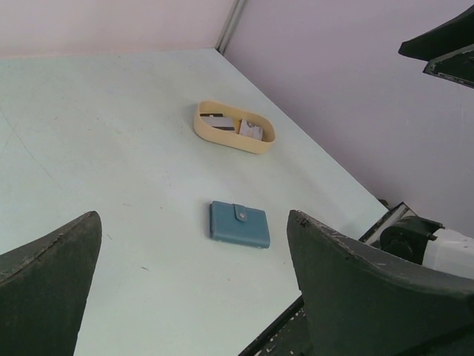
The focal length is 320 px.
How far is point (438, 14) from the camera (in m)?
0.653
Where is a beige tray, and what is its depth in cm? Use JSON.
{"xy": [229, 139], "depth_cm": 69.0}
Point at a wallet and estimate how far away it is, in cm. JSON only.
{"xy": [238, 222], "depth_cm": 55.2}
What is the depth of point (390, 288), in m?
0.070
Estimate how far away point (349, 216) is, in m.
0.705
